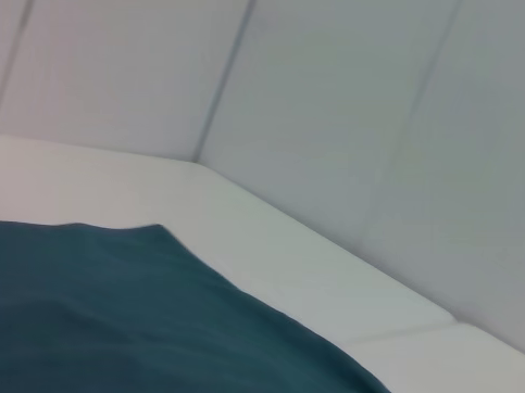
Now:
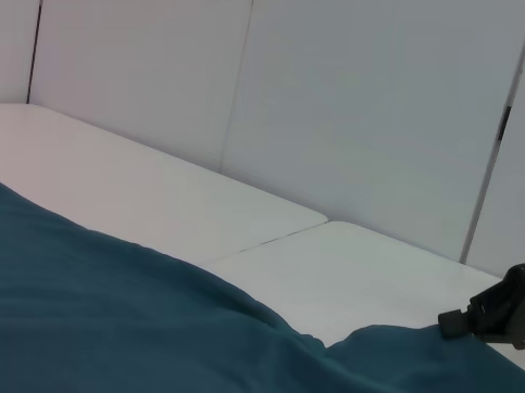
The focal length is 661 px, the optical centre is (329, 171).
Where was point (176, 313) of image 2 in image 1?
[316, 389]
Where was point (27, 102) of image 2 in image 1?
[194, 161]
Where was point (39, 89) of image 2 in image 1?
[208, 151]
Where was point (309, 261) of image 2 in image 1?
[437, 360]
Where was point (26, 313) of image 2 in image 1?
[191, 362]
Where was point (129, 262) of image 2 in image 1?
[277, 330]
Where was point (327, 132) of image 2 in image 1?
[467, 234]
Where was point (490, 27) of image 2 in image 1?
out of view
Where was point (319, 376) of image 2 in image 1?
out of view
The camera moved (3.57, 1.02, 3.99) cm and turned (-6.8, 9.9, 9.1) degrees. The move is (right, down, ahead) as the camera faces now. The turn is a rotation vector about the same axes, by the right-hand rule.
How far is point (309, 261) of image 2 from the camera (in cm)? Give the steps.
Same point in image 1: (437, 360)
Lens distortion: small
With the camera's turn undone = (437, 360) rotated by (6.8, -9.9, -9.1) degrees = (342, 266)
Disparity in x = 342 - 309 = 33 px
Pixels from centre = 342 - 329 = 13 px
Depth = (focal length × move right - pixels from centre × move ahead) / disparity = (661 × 3.57 - 13 × 3.99) / 33 = (2359.77 - 51.87) / 33 = 2307.9 / 33 = 69.9 cm
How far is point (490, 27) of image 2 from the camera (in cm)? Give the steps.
Same point in image 1: out of view, so can't triangulate
Depth by eye ≈ 79.1 cm
